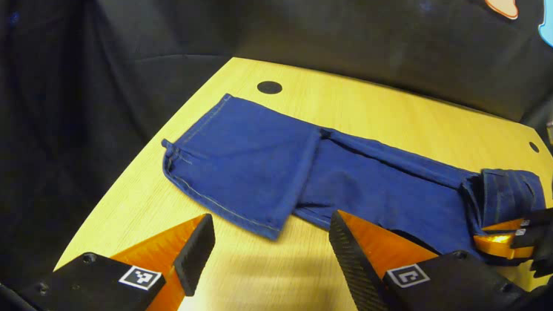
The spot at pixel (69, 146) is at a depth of 16.9 inches.
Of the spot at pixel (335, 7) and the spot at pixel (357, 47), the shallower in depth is the spot at pixel (335, 7).
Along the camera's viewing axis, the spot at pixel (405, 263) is 3.2 inches out.
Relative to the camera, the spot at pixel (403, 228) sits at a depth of 9.1 inches.
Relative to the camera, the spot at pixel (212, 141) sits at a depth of 12.1 inches.
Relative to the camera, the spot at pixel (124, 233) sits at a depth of 7.8 inches.
